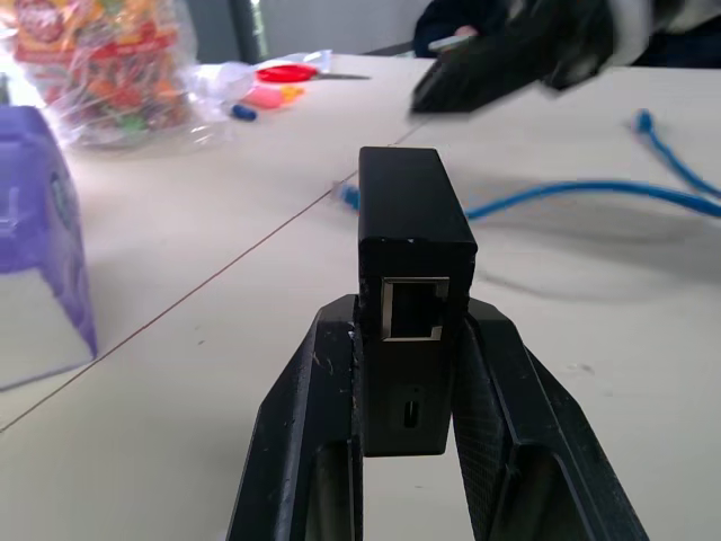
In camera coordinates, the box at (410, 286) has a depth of 7.8 centimeters.
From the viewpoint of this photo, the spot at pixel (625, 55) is 19.5 centimeters away.
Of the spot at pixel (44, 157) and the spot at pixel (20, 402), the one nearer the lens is the spot at pixel (20, 402).
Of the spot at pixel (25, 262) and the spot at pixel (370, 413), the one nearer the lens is the spot at pixel (370, 413).
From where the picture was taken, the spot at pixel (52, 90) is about 36.4 centimeters away.
